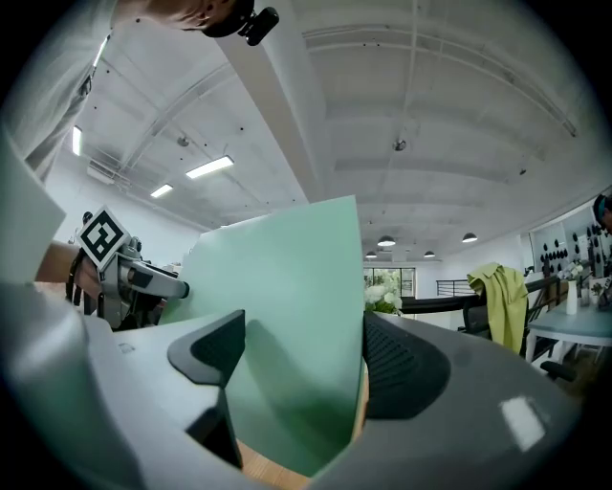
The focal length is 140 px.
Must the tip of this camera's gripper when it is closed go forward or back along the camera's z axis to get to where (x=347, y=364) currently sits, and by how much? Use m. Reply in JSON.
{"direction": "back", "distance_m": 0.036}

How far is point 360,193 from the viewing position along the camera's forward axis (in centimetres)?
397.7

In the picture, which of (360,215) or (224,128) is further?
(360,215)

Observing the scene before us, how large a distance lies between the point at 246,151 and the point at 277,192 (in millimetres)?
1814

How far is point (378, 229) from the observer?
5.562 meters

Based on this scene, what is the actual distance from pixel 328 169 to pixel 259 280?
363.2 centimetres

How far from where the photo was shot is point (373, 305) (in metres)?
0.462

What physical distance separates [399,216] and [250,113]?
5291 mm

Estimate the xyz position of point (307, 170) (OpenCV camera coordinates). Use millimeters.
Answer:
(32, -736, 1402)

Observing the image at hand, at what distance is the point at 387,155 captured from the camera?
2615mm

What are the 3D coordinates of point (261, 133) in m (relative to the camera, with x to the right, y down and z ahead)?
(-0.825, -2.092, 2.338)

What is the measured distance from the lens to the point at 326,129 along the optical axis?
2.244 meters

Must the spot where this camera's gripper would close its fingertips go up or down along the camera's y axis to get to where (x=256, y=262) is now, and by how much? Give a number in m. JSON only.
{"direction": "up", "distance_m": 0.035}

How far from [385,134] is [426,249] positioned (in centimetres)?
627.6

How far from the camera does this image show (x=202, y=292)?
127mm

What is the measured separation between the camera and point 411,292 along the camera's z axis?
242.12 inches

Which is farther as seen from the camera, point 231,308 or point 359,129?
point 359,129

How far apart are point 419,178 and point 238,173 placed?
483.3 centimetres

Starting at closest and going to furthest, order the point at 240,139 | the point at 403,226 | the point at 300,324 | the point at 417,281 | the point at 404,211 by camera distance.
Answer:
the point at 300,324
the point at 240,139
the point at 404,211
the point at 403,226
the point at 417,281

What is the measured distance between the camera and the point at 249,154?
2887 mm

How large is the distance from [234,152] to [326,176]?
2.278m

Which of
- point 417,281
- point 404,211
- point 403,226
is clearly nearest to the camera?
point 404,211

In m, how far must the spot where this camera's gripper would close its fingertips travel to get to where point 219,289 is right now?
0.074

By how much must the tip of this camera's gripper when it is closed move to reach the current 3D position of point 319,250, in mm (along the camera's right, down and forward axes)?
(19, -47, 1)

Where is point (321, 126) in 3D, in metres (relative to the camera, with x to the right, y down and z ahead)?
(0.306, -2.023, 2.130)

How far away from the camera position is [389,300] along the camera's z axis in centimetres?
42.3

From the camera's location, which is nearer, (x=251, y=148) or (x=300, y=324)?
(x=300, y=324)
